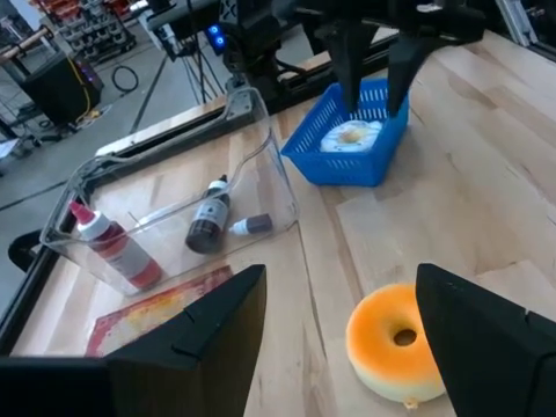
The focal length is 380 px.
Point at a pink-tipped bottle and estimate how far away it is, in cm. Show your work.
Pixel: (116, 248)
Edges: (71, 202), (153, 284)
Apparent size = sqrt((153 - 71)**2 + (284 - 202)**2) = 116 px
True size ~ 11.8 cm
Distance from the camera = focal length * true size / apparent size = 380 * 11.8 / 116 = 38.7 cm
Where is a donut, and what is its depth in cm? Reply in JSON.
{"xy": [389, 352], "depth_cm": 24.8}
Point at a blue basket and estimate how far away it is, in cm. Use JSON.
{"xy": [330, 168], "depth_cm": 41.1}
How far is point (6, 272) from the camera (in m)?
2.324
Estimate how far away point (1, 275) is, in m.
2.318
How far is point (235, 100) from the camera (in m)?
0.667
